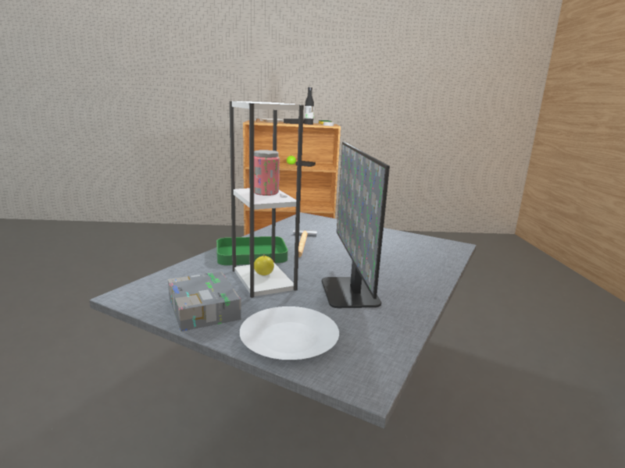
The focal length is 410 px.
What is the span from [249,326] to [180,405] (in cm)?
91.8

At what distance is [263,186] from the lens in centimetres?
134.1

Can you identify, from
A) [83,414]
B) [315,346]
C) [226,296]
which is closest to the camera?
[315,346]

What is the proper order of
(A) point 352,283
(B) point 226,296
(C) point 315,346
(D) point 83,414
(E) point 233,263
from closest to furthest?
(C) point 315,346, (B) point 226,296, (A) point 352,283, (E) point 233,263, (D) point 83,414

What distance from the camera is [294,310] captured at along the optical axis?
1.221 meters

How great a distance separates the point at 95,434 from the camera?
5.316 ft

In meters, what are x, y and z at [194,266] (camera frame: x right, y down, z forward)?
(-0.446, 0.122, 1.551)

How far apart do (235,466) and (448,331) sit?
148.1 cm

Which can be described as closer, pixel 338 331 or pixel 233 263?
pixel 338 331

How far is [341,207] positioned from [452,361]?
120.1cm

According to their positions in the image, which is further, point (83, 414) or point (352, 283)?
point (83, 414)

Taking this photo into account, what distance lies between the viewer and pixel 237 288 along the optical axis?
139.0 centimetres

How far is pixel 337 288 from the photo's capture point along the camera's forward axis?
1400 mm

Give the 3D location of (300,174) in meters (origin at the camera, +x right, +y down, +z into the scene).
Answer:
(-0.037, -0.184, 1.269)

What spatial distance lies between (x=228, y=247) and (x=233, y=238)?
285mm

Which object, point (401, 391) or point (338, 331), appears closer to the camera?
point (401, 391)

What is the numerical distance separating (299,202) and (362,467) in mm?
1019

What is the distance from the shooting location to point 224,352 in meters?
1.036

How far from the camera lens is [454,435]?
1695 millimetres

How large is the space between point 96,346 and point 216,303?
4.639ft

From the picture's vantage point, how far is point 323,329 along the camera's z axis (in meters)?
1.143

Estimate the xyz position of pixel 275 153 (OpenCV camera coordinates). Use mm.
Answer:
(-120, -261, 1328)

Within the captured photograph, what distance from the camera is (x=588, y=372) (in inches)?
84.50
